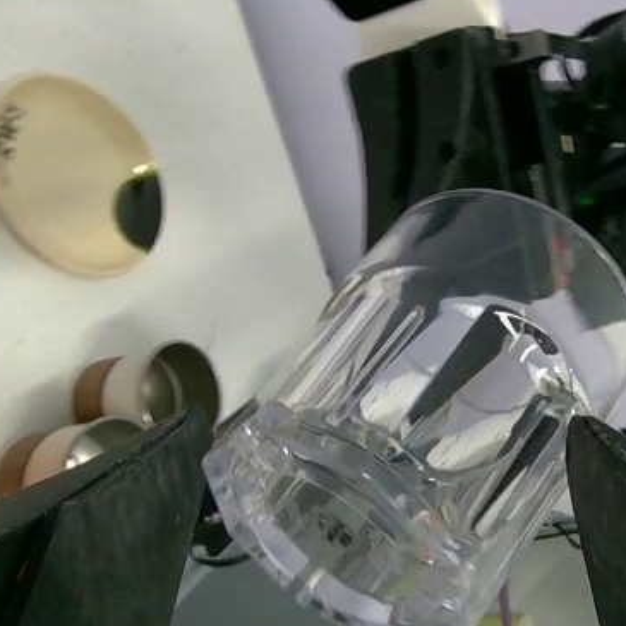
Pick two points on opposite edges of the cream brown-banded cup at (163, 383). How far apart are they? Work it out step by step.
Actual span ≈ 10.0 cm
Opposite edges: (74, 386), (218, 382)
Span in the image = √((218 - 74)² + (386 - 382)²) = 144 px
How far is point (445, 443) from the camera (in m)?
0.126
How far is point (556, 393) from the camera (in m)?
0.143
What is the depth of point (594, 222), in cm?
31.5
